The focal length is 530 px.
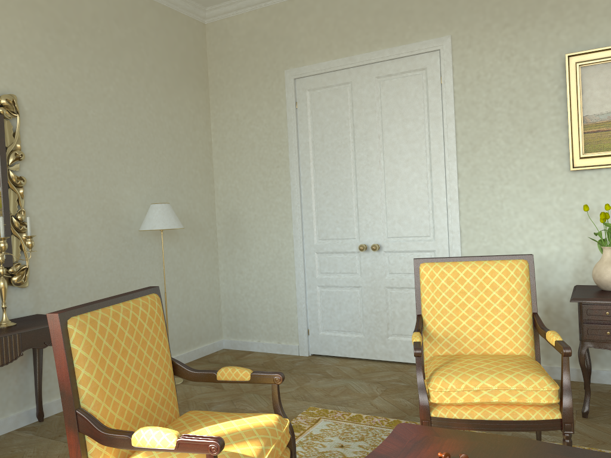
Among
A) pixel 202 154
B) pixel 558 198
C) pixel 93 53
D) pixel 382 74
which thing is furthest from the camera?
pixel 202 154

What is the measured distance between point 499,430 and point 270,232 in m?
3.31

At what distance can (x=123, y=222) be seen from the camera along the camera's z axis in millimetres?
4587

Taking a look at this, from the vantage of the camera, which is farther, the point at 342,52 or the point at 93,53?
the point at 342,52

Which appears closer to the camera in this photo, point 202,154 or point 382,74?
point 382,74

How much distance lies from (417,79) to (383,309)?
206 cm

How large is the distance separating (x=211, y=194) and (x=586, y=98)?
3584 mm

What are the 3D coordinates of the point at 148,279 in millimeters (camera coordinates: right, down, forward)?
(-1428, 465, 4823)

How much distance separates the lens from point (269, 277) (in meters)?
5.40

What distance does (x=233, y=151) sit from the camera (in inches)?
219

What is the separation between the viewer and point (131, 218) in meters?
4.67

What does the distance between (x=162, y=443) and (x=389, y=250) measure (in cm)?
340

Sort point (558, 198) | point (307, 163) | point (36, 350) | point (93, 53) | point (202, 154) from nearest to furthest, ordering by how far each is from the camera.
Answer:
point (36, 350), point (558, 198), point (93, 53), point (307, 163), point (202, 154)

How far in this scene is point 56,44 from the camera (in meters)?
4.08

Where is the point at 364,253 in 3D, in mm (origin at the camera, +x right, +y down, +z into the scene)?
(544, 229, 4899)

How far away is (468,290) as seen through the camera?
2988mm

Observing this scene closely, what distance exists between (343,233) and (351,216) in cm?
18

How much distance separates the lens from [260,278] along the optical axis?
546cm

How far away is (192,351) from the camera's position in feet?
17.3

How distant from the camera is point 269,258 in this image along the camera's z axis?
17.7 feet

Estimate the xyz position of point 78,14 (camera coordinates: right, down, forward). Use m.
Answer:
(-1.83, -1.73, 4.26)

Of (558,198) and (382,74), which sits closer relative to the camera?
(558,198)

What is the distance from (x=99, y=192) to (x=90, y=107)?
0.70m
